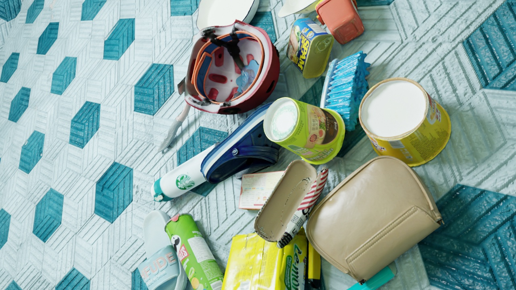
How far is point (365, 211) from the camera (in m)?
0.56
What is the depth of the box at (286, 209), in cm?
65.3
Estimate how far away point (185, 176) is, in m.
0.86
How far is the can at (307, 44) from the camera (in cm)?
78.8
